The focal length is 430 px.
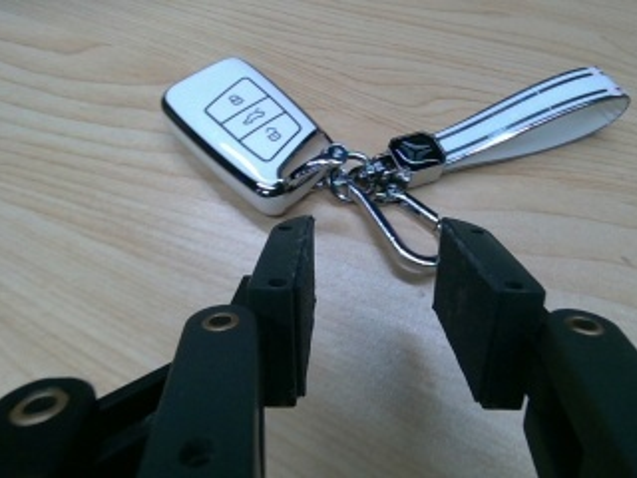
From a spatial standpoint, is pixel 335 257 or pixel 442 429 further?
pixel 335 257

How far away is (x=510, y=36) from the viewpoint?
0.193m

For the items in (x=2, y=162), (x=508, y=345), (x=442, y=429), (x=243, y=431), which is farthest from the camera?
(x=2, y=162)

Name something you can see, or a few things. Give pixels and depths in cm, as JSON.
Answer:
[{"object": "silver clip", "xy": [397, 228], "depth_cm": 14.3}, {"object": "white strap", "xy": [526, 112], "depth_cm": 14.4}, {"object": "key fob", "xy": [245, 126], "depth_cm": 14.8}]

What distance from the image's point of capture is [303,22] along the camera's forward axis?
20.3 cm

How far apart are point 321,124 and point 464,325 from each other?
110mm

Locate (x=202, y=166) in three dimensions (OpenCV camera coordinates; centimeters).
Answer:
(-4.2, -2.7, 16.1)

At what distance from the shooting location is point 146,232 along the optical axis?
0.482 ft

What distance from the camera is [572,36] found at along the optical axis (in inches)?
7.56

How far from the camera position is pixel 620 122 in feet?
0.538

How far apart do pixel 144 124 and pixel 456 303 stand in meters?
0.142

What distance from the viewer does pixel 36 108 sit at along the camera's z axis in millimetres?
180

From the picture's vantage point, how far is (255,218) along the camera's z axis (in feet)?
0.486

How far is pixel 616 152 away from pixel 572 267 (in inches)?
2.25

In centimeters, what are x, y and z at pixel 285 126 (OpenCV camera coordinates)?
(-1.1, -3.8, 14.8)

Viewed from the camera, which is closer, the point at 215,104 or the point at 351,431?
the point at 351,431

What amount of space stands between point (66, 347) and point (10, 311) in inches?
0.92

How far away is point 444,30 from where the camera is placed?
0.645 feet
